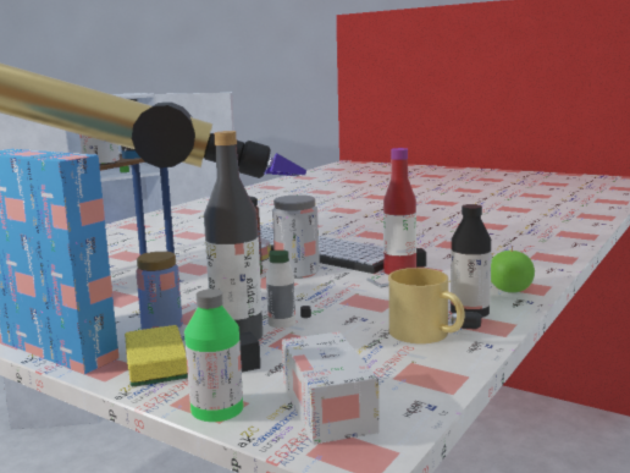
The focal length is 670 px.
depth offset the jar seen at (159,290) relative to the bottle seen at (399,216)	-24 centimetres.
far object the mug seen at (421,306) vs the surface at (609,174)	The surface at (609,174).
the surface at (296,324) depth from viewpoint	102 centimetres.
